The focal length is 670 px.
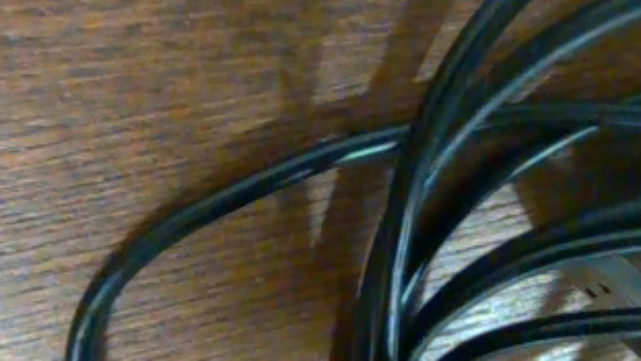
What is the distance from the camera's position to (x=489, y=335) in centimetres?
9.3

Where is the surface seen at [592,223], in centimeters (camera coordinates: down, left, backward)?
(0.6, -3.5, -8.4)

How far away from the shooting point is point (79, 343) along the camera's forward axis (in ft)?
0.286

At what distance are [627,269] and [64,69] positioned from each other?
0.253 ft

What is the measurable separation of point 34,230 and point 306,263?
0.033 metres

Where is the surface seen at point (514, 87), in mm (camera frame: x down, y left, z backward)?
(-11, -24, -80)

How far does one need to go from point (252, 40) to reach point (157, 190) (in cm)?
2.2

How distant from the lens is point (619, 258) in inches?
3.57

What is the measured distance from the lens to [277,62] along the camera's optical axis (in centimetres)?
8.1

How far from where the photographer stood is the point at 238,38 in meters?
0.079

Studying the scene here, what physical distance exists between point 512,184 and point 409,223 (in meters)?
0.021

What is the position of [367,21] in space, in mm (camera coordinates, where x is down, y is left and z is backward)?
(-19, -6, -82)

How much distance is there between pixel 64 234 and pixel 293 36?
0.036m

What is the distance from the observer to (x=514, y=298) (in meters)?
0.099

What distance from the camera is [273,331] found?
0.306ft

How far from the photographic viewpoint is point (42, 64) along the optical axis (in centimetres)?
7.7

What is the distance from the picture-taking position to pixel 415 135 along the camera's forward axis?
0.081 metres

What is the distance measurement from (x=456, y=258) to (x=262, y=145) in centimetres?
3.3
